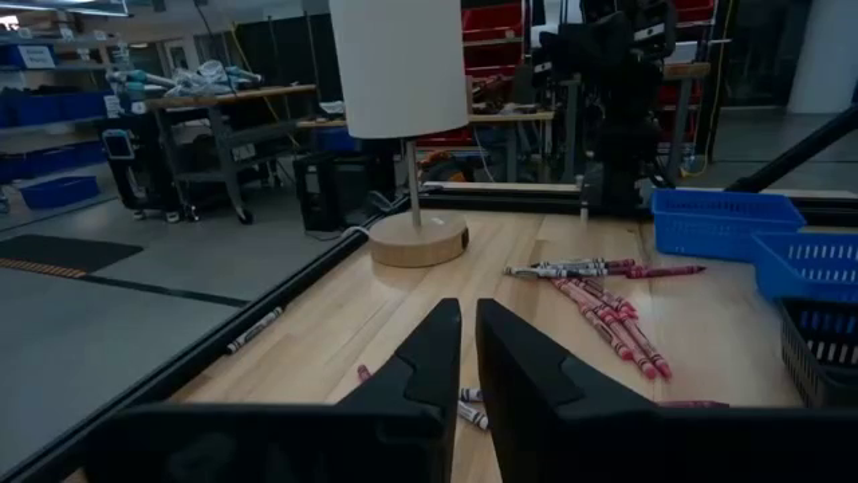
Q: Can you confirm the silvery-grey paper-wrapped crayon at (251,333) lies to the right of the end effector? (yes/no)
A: No
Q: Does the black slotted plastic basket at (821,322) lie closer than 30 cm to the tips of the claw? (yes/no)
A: No
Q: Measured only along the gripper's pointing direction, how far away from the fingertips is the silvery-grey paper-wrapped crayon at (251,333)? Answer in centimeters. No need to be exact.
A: Ignoring sideways offset, the silvery-grey paper-wrapped crayon at (251,333) is ahead of the fingertips along the tool axis by 28 cm.
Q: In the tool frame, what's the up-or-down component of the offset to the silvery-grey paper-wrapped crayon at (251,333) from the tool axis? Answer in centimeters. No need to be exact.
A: For the arm to point straight at the silvery-grey paper-wrapped crayon at (251,333), its up/down shift in the gripper's own frame is 18 cm down.
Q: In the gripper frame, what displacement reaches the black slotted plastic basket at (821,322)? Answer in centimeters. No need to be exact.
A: The TCP reaches the black slotted plastic basket at (821,322) after a tool-frame translation of 29 cm right, 11 cm down and 20 cm forward.
